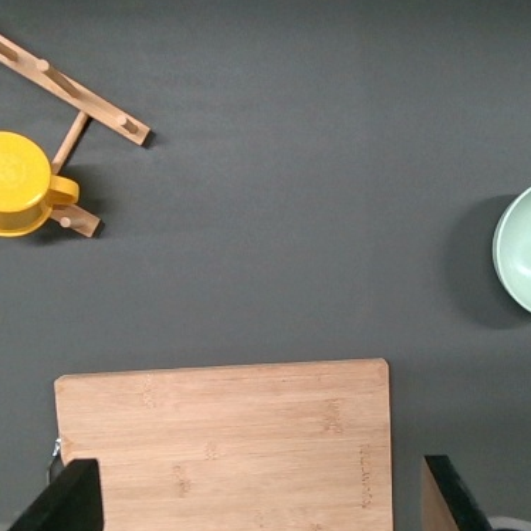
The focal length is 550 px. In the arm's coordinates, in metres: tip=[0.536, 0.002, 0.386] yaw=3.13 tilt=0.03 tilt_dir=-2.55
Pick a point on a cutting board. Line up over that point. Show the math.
Cutting board: at (247, 473)
Going straight down, the gripper lands at: (278, 319)
Error right in the picture ≈ -0.035 m
Error up in the picture ≈ -0.155 m
Picture right, in the arm's axes = (cos(yaw), sin(yaw)) = (cos(3.13), sin(3.13)) = (-1.000, 0.012)
Picture up, in the arm's axes = (-sin(yaw), cos(yaw)) = (-0.012, -1.000)
Move = error right * picture right + error up * picture up = -0.035 * (-1.000, 0.012) + (-0.155) * (-0.012, -1.000) = (0.037, 0.155) m
Target = tip + move = (0.536, 0.002) + (0.037, 0.155) = (0.573, 0.157) m
Length of the move = sqrt(0.037^2 + 0.155^2) = 0.159 m
Already lined up (within 0.02 m)? 0.159 >= 0.02, so no
